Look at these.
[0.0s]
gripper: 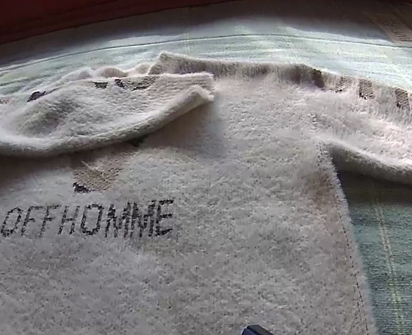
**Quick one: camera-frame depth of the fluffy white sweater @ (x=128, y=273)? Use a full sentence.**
The fluffy white sweater @ (x=128, y=273) sits 27.4 centimetres from the camera.

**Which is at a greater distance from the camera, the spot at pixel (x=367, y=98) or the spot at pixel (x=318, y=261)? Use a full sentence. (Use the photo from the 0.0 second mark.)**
Of the spot at pixel (x=367, y=98) and the spot at pixel (x=318, y=261), the one with the larger depth is the spot at pixel (x=367, y=98).

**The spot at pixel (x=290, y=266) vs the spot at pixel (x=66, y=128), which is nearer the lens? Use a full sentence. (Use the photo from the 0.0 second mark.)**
Between the spot at pixel (x=290, y=266) and the spot at pixel (x=66, y=128), the one closer to the camera is the spot at pixel (x=290, y=266).

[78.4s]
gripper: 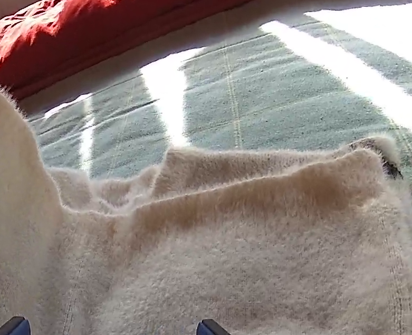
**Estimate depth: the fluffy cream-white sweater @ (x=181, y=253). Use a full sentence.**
Measured from the camera, the fluffy cream-white sweater @ (x=181, y=253) is 28.1 centimetres away.

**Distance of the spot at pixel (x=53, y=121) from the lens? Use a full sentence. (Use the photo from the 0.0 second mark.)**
The distance between the camera and the spot at pixel (x=53, y=121) comes out to 41.1 centimetres.

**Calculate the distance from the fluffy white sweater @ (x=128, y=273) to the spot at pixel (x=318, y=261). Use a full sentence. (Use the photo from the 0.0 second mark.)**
Measured point to point, the fluffy white sweater @ (x=128, y=273) and the spot at pixel (x=318, y=261) are 13.9 centimetres apart.

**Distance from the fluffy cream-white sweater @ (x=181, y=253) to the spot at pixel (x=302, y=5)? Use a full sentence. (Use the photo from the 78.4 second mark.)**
The direct distance between the spot at pixel (x=302, y=5) and the fluffy cream-white sweater @ (x=181, y=253) works out to 53.5 centimetres.

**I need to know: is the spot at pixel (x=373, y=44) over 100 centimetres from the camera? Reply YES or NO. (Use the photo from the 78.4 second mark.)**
NO.

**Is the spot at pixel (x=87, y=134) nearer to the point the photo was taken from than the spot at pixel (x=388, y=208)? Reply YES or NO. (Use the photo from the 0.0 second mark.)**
NO.

